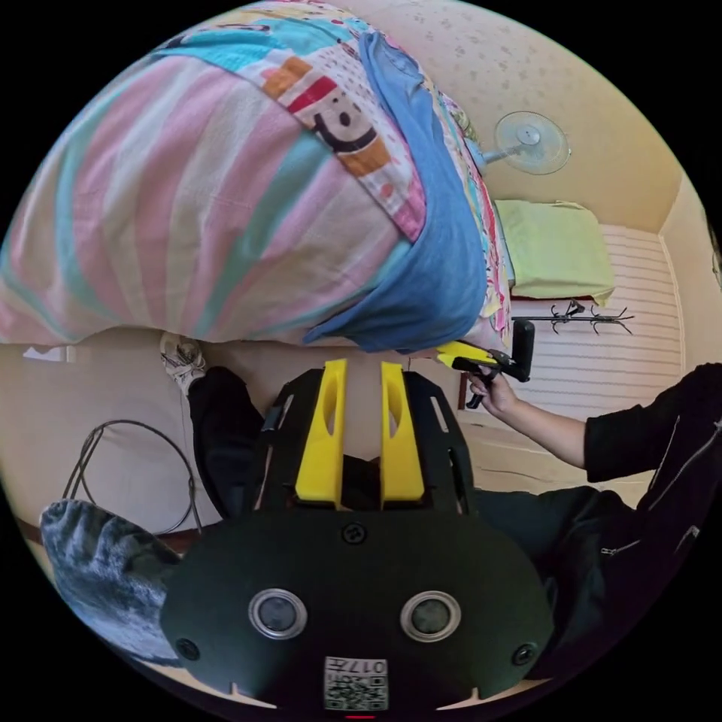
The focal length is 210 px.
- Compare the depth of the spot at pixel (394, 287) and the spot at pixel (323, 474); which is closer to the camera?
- The spot at pixel (323, 474)
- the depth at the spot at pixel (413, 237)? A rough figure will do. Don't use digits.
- Fourteen centimetres
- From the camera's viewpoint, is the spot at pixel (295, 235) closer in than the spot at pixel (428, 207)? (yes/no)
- Yes
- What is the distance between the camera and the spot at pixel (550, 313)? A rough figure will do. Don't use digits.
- One hundred forty centimetres
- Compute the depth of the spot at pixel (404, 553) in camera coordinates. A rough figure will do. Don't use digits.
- Four centimetres
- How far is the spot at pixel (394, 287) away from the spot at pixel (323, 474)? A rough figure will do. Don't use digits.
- Sixteen centimetres
